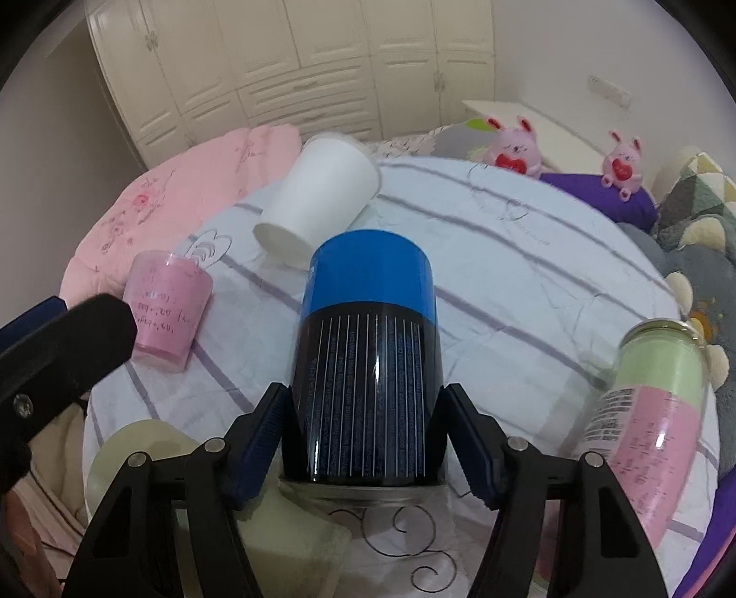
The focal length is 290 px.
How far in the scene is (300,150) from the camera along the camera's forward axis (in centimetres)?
101.0

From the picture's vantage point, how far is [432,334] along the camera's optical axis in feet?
0.362

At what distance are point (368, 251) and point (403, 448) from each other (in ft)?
0.263

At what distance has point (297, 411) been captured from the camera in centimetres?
9.3

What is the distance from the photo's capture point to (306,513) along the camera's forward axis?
0.079 meters

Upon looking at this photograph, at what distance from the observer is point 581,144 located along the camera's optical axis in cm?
84.4

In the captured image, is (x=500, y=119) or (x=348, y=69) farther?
(x=348, y=69)

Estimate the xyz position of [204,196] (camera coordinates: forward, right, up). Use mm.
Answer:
(697, -470, 303)

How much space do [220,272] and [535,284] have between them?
23.9 centimetres

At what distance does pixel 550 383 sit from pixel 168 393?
0.241 metres

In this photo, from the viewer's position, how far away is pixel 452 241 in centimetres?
20.1

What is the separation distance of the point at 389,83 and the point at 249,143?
944 mm

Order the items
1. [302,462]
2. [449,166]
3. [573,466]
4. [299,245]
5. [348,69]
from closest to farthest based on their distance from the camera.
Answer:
[573,466]
[302,462]
[299,245]
[449,166]
[348,69]

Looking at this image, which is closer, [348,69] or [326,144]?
[326,144]

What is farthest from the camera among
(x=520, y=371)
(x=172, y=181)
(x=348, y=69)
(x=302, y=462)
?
(x=348, y=69)

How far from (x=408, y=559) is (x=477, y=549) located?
1.30 inches

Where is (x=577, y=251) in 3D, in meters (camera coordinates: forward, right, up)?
(0.182, 0.165, 0.040)

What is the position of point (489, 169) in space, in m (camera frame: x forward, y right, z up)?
(0.261, 0.127, 0.138)

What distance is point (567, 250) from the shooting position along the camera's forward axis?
0.184 meters

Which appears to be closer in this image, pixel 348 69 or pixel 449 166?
pixel 449 166

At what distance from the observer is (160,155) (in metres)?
1.353

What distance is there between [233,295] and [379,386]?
0.506 ft

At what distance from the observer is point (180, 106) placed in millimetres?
1158
